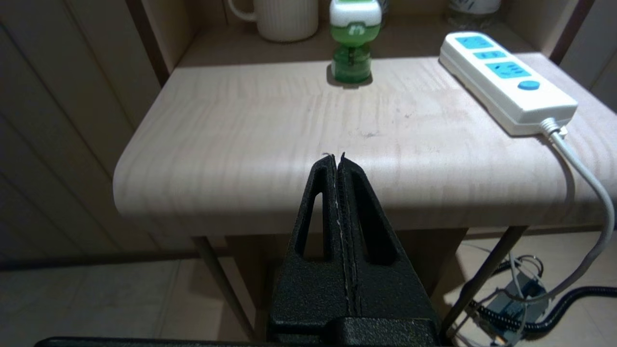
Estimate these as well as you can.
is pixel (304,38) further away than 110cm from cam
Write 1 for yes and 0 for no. 0
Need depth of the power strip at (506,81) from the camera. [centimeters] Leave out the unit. 30.2
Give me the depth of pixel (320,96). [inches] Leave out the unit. 14.0
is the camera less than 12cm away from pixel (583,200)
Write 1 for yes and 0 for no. 0
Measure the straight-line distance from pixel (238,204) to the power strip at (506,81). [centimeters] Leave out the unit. 27.9
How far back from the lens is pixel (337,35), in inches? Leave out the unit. 12.4
